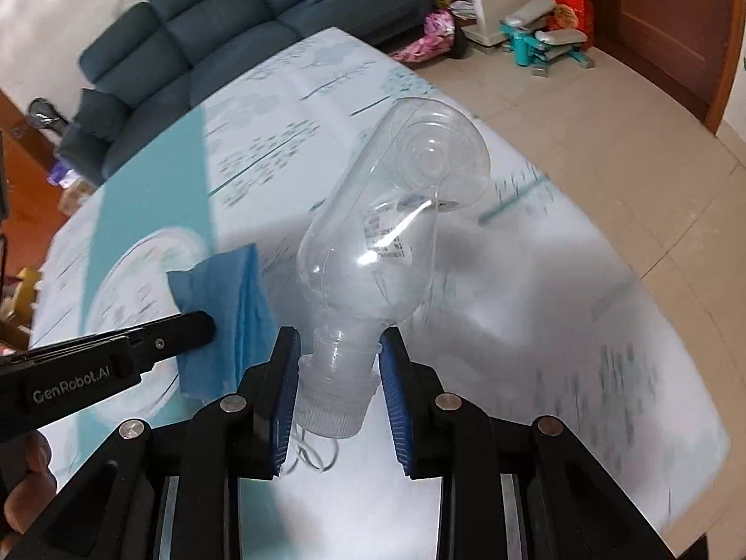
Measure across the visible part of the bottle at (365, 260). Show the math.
Physical size ≈ 5.8 cm
Edges: (307, 230), (427, 293)
Size in the image = sqrt((427 - 307)^2 + (293 - 230)^2) = 136 px
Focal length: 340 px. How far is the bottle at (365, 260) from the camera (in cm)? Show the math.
Depth = focal length * physical size / size in the image = 340 * 5.8 / 136 = 14.5 cm
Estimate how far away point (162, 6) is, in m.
1.37
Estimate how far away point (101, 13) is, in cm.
134.4
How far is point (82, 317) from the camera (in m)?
0.30
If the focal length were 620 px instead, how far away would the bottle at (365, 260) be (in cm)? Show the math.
Depth = focal length * physical size / size in the image = 620 * 5.8 / 136 = 26.4 cm
